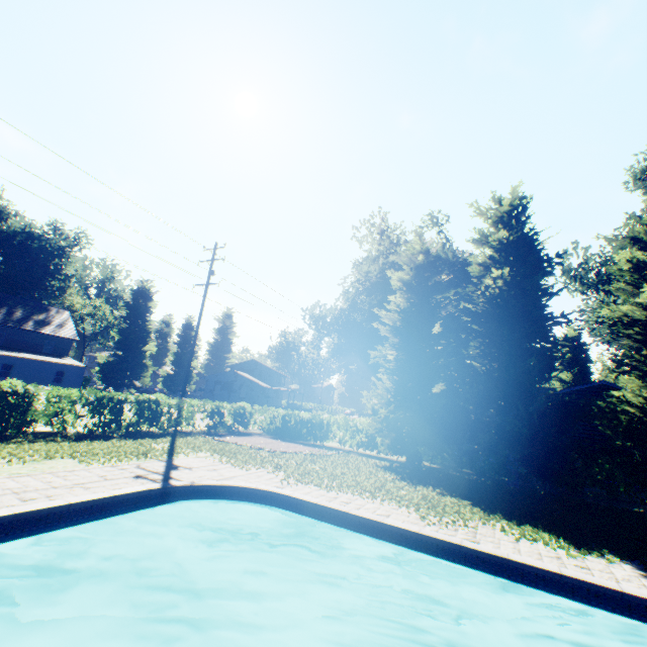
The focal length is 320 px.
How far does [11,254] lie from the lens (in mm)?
50031

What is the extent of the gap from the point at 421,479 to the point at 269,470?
19.8 ft

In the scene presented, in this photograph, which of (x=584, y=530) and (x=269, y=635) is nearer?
(x=269, y=635)

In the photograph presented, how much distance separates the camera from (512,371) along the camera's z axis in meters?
13.3

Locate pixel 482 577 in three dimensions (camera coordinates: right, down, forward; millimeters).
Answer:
(3109, 4964, 6316)

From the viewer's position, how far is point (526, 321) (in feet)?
46.5

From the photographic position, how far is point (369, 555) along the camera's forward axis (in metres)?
7.31

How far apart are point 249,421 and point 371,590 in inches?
647

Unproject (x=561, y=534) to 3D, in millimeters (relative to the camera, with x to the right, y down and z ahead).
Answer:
(5839, 5169, 7934)

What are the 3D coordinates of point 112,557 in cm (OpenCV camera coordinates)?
(-449, 498, 689)

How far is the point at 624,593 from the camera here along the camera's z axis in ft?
17.7

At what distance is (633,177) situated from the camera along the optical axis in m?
26.1

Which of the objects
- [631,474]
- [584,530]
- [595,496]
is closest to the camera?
[584,530]

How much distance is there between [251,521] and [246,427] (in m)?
13.5

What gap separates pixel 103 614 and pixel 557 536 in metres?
10.3

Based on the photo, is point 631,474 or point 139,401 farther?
point 139,401

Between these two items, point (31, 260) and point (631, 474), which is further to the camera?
point (31, 260)

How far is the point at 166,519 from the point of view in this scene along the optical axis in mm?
7930

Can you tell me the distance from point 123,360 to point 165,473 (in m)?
38.0

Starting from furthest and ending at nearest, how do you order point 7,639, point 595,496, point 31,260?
point 31,260 > point 595,496 > point 7,639

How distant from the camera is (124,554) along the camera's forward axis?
7.12m

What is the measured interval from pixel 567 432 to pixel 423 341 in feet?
22.5

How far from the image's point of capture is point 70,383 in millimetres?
39906
